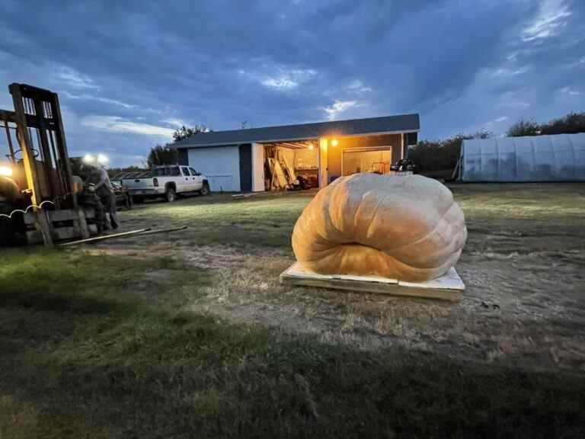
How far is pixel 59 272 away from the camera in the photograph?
392 centimetres

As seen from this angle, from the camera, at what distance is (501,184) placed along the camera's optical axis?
18828mm

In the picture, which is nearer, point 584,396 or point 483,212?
point 584,396

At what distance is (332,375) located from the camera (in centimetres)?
181

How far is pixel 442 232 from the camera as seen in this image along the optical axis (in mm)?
2588

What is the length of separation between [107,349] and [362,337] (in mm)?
1787

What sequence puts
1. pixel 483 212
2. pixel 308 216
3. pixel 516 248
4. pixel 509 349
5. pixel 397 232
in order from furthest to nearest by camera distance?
pixel 483 212
pixel 516 248
pixel 308 216
pixel 397 232
pixel 509 349

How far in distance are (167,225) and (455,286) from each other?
6.61m

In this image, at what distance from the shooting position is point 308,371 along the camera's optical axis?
1854 mm

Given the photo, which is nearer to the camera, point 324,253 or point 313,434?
point 313,434

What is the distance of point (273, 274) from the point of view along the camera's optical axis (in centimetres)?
370

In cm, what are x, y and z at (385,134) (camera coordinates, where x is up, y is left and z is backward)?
(471, -514, -1723)

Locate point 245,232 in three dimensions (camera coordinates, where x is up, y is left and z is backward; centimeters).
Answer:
(-26, 97, -642)

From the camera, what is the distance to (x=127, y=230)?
7.16 metres

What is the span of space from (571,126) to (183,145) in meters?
33.4

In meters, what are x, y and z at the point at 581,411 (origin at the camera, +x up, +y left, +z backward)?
(-0.92, -1.39, -1.49)

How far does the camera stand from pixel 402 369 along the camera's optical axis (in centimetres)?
185

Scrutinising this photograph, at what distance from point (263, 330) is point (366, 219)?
1208 mm

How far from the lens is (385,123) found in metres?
19.2

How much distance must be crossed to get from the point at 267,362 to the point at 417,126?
1748cm

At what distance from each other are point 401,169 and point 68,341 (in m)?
15.8

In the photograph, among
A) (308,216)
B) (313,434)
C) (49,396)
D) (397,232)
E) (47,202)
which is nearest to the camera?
(313,434)

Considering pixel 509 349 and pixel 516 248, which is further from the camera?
pixel 516 248
